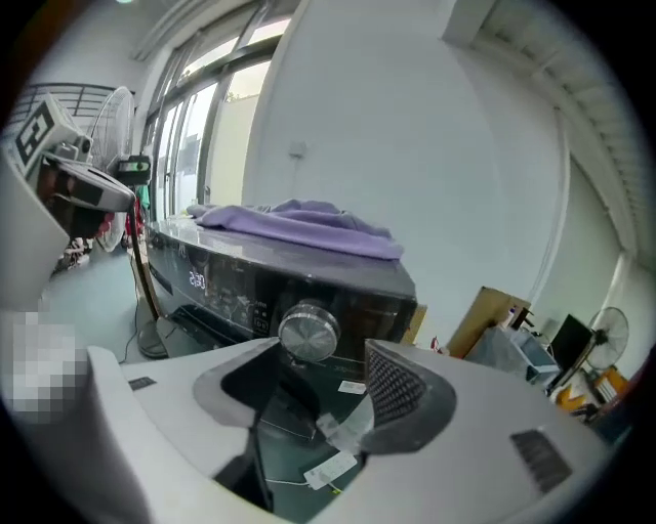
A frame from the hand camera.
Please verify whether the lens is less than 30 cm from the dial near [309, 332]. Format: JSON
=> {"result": true}
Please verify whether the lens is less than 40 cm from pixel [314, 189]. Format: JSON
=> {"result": false}
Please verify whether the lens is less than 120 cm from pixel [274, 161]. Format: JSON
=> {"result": true}
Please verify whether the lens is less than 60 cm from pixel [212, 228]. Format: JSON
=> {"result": true}
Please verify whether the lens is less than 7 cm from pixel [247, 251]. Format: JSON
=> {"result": false}
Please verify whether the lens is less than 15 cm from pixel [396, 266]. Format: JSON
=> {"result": false}
